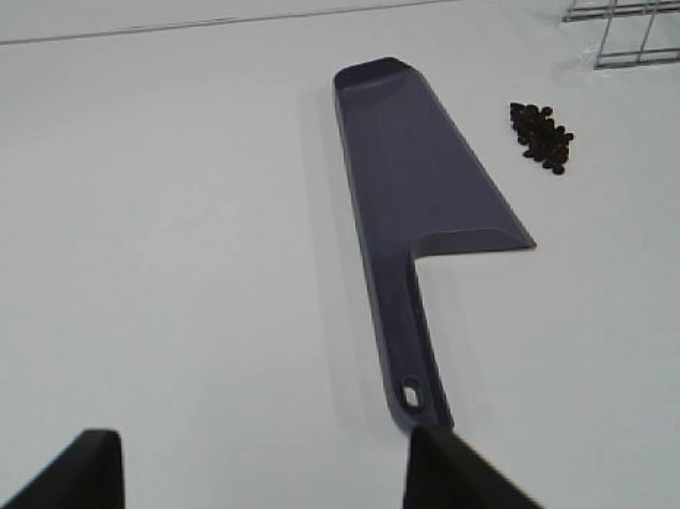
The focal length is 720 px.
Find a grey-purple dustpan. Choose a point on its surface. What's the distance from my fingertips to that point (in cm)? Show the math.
Where the fingertips would meet: pixel (261, 479), depth ~ 12.1 cm
Grey-purple dustpan: pixel (418, 176), depth ~ 52.7 cm
Ahead = object depth - fingertip depth = 52.7 - 12.1 = 40.6 cm
Right of the fingertips ~ 11.5 cm
Down from the fingertips ~ -11.5 cm
Straight-line distance = sqrt(ahead**2 + right**2 + down**2) = sqrt(40.6**2 + 11.5**2 + (-11.5)**2) = 43.7 cm
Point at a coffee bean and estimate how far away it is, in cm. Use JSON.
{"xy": [543, 135], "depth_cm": 54.1}
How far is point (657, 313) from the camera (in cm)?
45.0
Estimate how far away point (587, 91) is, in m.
0.586
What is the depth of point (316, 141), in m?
0.564
